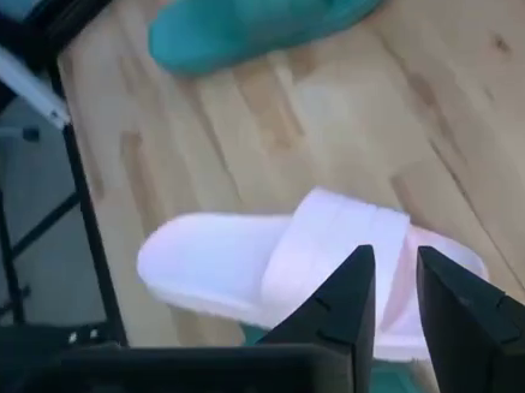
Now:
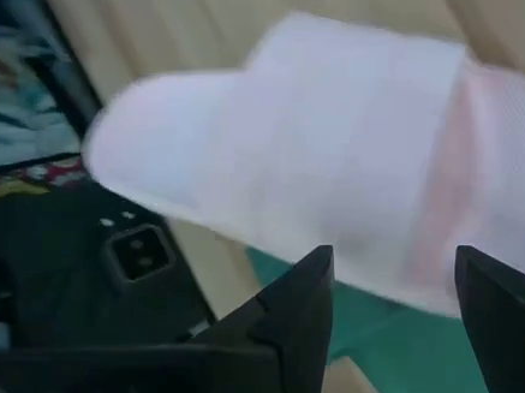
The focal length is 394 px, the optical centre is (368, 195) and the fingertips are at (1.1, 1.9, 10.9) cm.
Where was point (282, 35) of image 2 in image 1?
[316, 197]
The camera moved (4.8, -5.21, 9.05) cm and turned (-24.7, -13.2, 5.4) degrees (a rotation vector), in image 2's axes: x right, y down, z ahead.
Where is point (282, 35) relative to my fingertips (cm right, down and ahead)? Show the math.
Same point in image 1: (316, 197)
Lens distortion: small
With the camera's turn undone = (316, 197) rotated by (24.7, 13.2, -5.4) degrees = (400, 17)
Disparity in x = 400 - 282 = 118 px
Pixels from centre = 400 - 368 = 32 px
Depth = (focal length * move right - pixels from centre * move ahead) / disparity = (394 * 4.8 - 32 * 9.05) / 118 = (1891.2 - 289.6) / 118 = 1601.6 / 118 = 13.6 cm
Right of the camera = (x - centre x) * depth / focal length = (282 - 368) * 13.6 / 394 = -3.0 cm
Down from the camera = (y - centre y) * depth / focal length = (35 - 195) * 13.6 / 394 = -5.5 cm
Offset = (right, down, depth) - fingertips = (-3.0, -5.5, 13.6) - (1.1, 1.9, 10.9) = (-4.1, -7.4, 2.7) cm
Would the fingertips close on that exact spot? no
